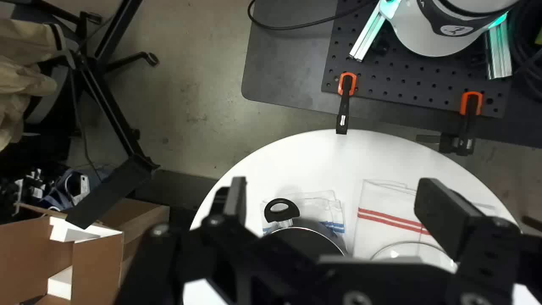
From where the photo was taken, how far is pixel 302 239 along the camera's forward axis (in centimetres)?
72.6

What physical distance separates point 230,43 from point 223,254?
1.735 m

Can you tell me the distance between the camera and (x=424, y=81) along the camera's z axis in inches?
21.56

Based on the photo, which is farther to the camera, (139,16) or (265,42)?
(139,16)

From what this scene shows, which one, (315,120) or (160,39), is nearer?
(315,120)

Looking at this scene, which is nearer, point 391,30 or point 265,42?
point 391,30

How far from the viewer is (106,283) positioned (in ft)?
3.162

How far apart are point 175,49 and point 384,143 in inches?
56.71

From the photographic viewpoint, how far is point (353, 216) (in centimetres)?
80.2

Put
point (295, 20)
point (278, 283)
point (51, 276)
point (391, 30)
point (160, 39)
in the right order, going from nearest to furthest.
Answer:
point (278, 283), point (391, 30), point (295, 20), point (51, 276), point (160, 39)

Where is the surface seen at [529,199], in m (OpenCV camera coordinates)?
(1.191, 0.211, 1.434)

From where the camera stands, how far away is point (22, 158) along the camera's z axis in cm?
172.4

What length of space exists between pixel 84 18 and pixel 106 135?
26.68 inches

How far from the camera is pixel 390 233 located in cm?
77.8

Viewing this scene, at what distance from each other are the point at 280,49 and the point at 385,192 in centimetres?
43.2

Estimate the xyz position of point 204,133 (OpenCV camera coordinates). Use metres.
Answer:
(-0.387, -0.118, 1.800)

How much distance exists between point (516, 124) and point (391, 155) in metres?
0.270

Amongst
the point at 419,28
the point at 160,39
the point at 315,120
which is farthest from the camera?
the point at 160,39

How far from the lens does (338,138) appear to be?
2.607 feet

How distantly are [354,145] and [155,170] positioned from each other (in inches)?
19.82

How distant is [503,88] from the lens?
0.518 meters

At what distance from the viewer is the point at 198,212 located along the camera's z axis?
952 mm

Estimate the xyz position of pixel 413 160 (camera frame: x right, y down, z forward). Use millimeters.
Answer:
(344, 16, 752)
